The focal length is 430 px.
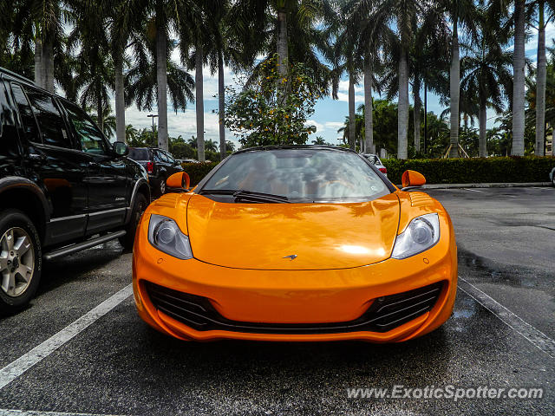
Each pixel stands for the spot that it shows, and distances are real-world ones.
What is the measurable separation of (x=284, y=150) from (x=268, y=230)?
60.0 inches

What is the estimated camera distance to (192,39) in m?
19.0

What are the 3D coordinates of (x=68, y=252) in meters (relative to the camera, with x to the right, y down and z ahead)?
(-1.82, 0.39, 3.78)

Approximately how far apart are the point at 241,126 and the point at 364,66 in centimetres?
1449

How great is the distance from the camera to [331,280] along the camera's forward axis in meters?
2.07

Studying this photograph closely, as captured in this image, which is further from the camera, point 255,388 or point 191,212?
point 191,212

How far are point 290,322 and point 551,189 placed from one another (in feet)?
60.3

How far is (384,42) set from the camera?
2488 centimetres

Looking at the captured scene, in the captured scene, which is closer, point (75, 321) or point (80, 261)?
point (75, 321)

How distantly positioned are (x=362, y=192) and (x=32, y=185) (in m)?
2.51

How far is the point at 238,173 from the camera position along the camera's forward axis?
138 inches

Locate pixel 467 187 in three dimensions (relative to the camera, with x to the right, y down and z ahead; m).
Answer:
(8.39, -0.90, 19.11)

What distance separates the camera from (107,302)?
135 inches

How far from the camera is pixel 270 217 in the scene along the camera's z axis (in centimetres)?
263

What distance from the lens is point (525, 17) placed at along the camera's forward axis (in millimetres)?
24375

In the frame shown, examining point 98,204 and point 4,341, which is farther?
point 98,204

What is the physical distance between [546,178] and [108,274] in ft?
71.5

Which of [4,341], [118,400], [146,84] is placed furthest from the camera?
[146,84]

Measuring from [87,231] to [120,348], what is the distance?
82.6 inches

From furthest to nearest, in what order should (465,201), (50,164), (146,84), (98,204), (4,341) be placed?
(146,84) → (465,201) → (98,204) → (50,164) → (4,341)

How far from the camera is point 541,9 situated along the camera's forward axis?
2400cm

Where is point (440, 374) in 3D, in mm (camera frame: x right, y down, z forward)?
(826, 843, 2189)

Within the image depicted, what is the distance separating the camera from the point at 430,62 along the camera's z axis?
30.9 meters
